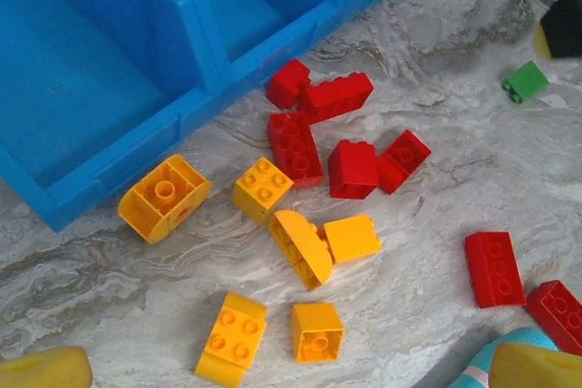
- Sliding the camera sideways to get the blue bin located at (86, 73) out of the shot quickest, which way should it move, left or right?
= right
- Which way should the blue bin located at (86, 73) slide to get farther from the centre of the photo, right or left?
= left
